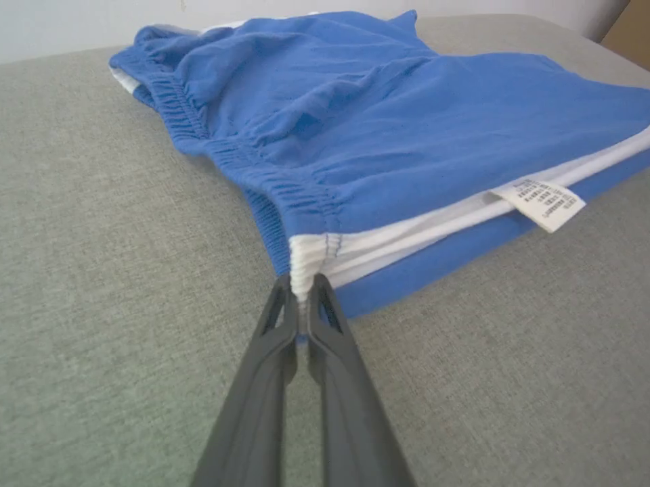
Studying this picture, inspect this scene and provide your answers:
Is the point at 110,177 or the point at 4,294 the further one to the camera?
the point at 110,177

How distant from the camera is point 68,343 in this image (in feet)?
0.382

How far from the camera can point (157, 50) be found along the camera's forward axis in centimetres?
19.2

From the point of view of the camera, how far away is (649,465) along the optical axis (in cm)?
13.3

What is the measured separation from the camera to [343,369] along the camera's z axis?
69mm

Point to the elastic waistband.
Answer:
[303,260]

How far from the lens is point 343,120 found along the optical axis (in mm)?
202

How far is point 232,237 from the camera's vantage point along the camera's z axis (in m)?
0.155

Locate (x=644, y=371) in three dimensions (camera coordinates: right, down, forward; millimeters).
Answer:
(159, 63, 159)

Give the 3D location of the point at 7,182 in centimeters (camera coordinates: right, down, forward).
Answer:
(-15.7, -3.0, 15.7)

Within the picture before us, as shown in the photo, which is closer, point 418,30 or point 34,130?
point 34,130

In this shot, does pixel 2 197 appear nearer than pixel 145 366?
No

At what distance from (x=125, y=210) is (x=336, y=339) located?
0.429ft

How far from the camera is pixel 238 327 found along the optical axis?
131mm

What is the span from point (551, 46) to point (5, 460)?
596 millimetres

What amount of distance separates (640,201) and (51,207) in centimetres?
36.2

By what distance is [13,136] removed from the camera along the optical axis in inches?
7.07

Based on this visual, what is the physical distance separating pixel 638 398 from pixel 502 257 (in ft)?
0.294
